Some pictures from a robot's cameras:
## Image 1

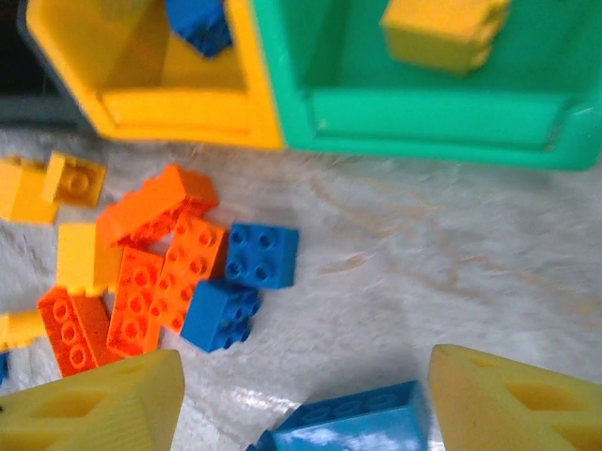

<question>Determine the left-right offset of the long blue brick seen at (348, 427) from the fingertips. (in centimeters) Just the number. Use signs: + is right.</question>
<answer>1.8</answer>
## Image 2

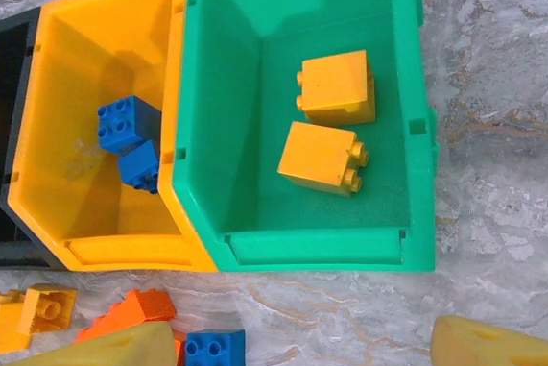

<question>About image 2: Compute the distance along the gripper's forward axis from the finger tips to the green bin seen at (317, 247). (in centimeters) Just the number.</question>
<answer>9.4</answer>
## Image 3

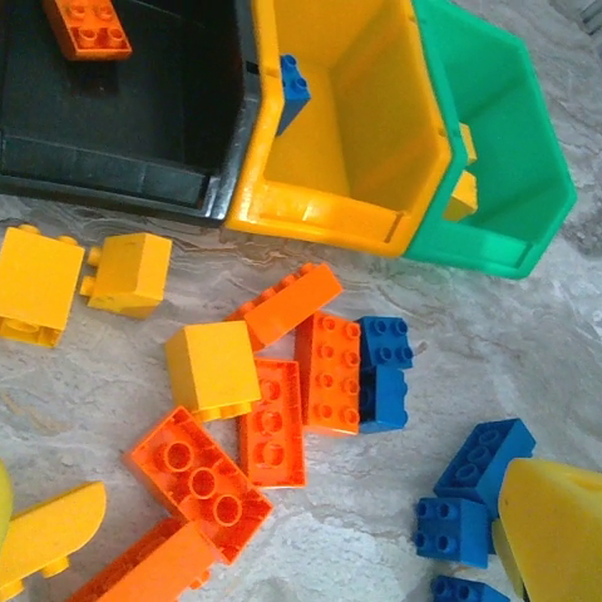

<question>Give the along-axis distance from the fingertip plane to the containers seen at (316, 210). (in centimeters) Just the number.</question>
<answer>19.6</answer>
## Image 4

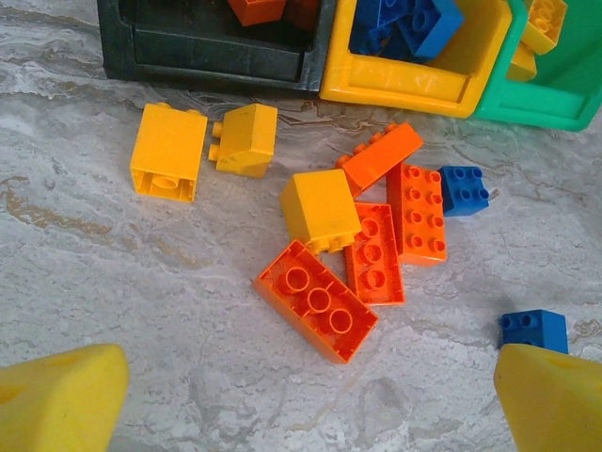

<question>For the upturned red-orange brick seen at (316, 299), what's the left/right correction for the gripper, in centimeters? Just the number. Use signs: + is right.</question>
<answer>0.4</answer>
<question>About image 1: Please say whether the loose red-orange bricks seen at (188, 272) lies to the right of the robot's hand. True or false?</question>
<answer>False</answer>
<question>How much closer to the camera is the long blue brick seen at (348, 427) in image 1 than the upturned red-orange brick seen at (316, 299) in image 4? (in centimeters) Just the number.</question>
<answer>5.1</answer>
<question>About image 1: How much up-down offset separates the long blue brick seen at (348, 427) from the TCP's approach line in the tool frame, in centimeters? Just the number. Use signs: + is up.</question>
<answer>-6.8</answer>
